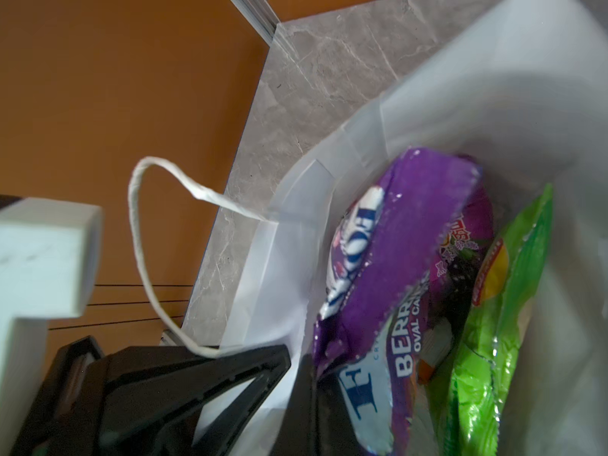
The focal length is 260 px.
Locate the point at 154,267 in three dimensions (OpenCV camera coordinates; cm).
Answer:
(-30.9, 7.5, 54.9)

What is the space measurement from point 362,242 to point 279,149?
479 mm

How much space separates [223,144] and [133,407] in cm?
57.7

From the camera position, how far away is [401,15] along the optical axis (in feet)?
1.376

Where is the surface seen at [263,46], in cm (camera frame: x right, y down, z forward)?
(-9.9, -42.5, 63.3)

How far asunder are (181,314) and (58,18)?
52.7 centimetres

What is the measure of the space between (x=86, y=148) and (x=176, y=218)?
0.588 feet

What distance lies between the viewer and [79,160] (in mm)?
430

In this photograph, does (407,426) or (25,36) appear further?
(25,36)

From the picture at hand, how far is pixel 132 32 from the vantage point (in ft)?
1.438

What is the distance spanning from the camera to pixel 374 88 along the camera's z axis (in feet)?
1.391

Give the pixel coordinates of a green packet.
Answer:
(493, 336)

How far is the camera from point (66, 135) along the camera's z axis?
1.350 feet

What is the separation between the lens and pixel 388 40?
16.69 inches

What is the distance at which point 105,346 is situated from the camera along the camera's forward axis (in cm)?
53.5

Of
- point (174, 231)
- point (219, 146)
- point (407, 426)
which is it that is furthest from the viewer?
point (219, 146)

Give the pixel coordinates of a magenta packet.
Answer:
[469, 236]

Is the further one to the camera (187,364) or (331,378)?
(187,364)

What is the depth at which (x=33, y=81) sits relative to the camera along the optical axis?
1.223 feet
